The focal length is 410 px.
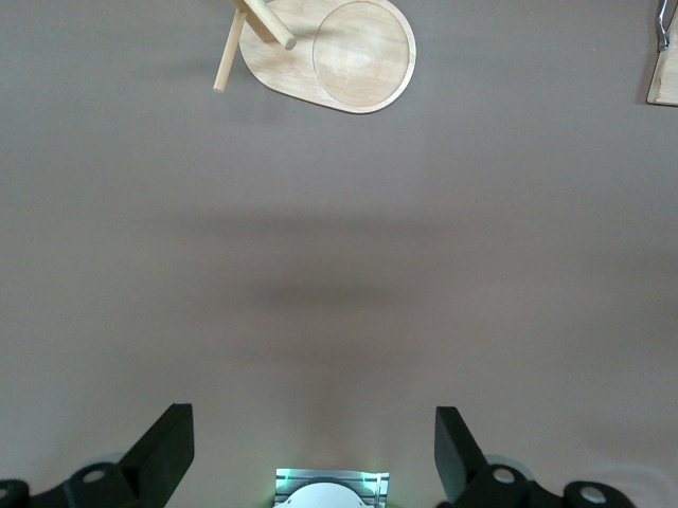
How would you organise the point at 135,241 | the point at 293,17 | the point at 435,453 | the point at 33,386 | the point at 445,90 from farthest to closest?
the point at 33,386 → the point at 135,241 → the point at 445,90 → the point at 293,17 → the point at 435,453

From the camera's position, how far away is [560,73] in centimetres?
51.4

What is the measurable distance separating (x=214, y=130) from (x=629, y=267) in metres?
0.616

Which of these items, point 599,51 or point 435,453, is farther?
point 599,51

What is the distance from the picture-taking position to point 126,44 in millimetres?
494

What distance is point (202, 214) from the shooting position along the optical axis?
56.0 centimetres

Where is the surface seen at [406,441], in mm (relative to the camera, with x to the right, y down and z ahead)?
(107, 308, 686)

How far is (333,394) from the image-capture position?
0.654 metres

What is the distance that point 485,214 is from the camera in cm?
56.8

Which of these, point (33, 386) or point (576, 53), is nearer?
point (576, 53)

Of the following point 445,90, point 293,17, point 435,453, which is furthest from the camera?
point 445,90

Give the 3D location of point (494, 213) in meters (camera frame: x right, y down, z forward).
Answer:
(0.211, -0.063, 0.568)

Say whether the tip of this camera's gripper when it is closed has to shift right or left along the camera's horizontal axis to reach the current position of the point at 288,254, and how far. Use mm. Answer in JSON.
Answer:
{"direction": "left", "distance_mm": 65}

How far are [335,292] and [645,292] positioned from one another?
0.465 meters

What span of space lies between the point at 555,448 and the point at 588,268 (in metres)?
0.327

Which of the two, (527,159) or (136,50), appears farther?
(527,159)

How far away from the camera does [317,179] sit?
0.549m

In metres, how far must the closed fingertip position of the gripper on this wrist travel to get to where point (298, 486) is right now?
0.646

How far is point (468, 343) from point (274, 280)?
0.310 meters

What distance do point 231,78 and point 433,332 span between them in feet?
1.479

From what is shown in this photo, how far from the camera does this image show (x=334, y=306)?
0.606 m

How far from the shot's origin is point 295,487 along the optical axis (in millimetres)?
713

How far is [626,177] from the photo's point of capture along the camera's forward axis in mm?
556

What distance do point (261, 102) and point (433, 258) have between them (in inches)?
12.36

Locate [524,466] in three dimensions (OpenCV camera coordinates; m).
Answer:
(0.317, 0.361, 0.707)

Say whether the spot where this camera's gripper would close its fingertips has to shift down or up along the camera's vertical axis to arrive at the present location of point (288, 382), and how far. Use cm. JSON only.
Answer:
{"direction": "down", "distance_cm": 13.3}

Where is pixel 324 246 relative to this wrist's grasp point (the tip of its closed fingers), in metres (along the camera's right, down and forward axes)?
(-0.014, -0.080, 0.413)
